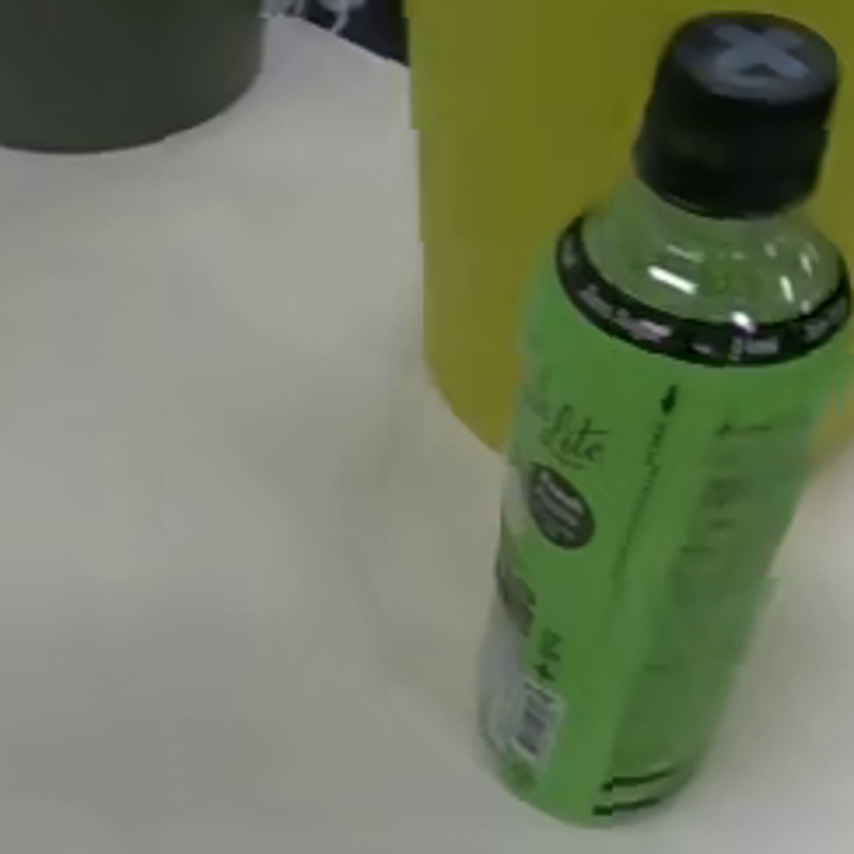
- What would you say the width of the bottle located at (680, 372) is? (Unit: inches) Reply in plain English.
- The real-world width of the bottle located at (680, 372) is close to 2.3 in.
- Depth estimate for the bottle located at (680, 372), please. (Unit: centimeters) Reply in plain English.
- The estimated depth of the bottle located at (680, 372) from the camera is 24.6 cm.
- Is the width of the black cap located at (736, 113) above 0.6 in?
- yes
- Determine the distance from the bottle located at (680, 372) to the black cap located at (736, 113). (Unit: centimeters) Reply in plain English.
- The Euclidean distance from the bottle located at (680, 372) to the black cap located at (736, 113) measures 4.5 cm.
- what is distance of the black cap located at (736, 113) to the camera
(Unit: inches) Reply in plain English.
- The distance between the lens and the black cap located at (736, 113) is 8.7 in.
